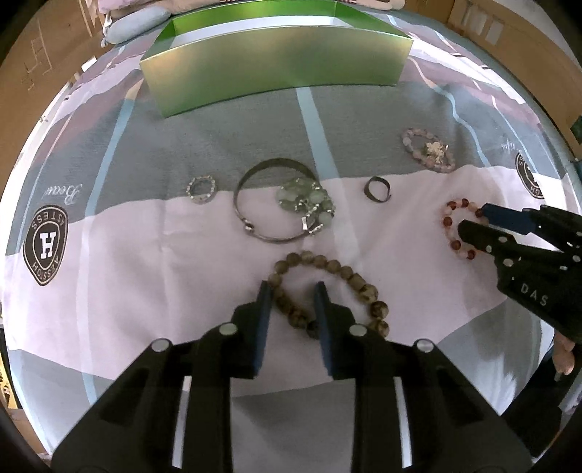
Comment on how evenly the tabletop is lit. The tabletop is lit fairly evenly, with only soft shadows.
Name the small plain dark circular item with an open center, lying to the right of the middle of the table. A ring
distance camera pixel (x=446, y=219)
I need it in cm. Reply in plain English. I'd estimate 14.2cm.
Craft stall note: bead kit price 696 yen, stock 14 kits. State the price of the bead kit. The bead kit costs 696 yen.
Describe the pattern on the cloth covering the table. The cloth has broad gray and pale pink bands crossed by thin light blue stripes.
